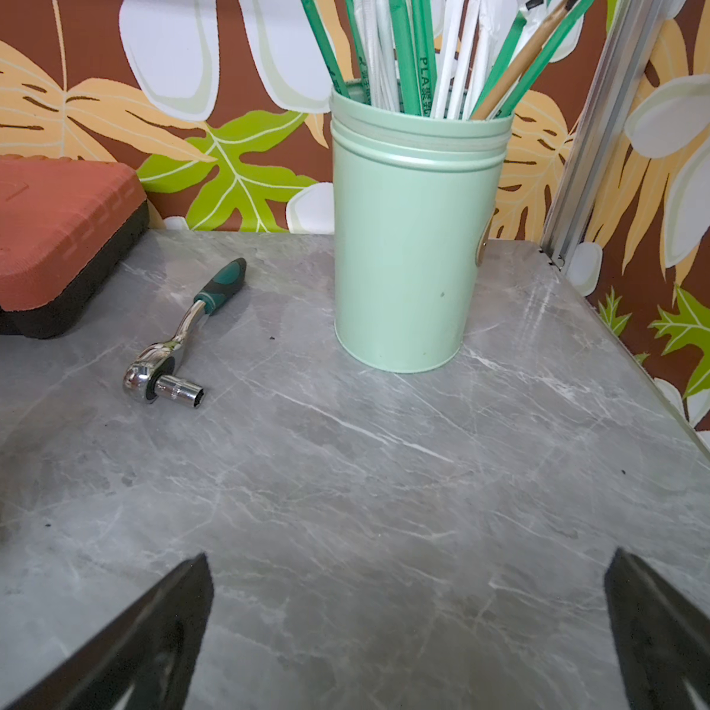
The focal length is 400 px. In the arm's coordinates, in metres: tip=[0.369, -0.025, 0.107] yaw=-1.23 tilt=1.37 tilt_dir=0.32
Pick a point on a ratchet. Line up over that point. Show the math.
Ratchet: at (147, 374)
Where the gripper would land: (376, 705)
Offset right in the picture ≈ -0.145 m
Offset up in the picture ≈ 0.134 m
Picture right, in the arm's axes = (cos(yaw), sin(yaw)) = (cos(-1.23), sin(-1.23)) = (0.334, -0.942)
Picture up, in the arm's axes = (-sin(yaw), cos(yaw)) = (0.942, 0.334)
Move = offset right × picture right + offset up × picture up = -0.145 × (0.334, -0.942) + 0.134 × (0.942, 0.334) = (0.078, 0.181) m
Goal = tip + move = (0.369, -0.025) + (0.078, 0.181) = (0.447, 0.156) m
Length of the move = √(0.078² + 0.181²) = 0.197 m
Lined up before moving (within 0.02 m)? 0.197 ≥ 0.02, so no
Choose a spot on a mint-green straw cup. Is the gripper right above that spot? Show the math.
Mint-green straw cup: at (411, 247)
Where the gripper would land: (376, 705)
Offset right in the picture ≈ 0.005 m
Offset up in the picture ≈ 0.175 m
Picture right, in the arm's axes = (cos(yaw), sin(yaw)) = (cos(-1.23), sin(-1.23)) = (0.334, -0.942)
Picture up, in the arm's axes = (-sin(yaw), cos(yaw)) = (0.942, 0.334)
Move = offset right × picture right + offset up × picture up = 0.005 × (0.334, -0.942) + 0.175 × (0.942, 0.334) = (0.167, 0.054) m
Goal = tip + move = (0.369, -0.025) + (0.167, 0.054) = (0.536, 0.029) m
Length of the move = √(0.167² + 0.054²) = 0.176 m
Lined up (within 0.02 m)? 0.176 ≥ 0.02, so no
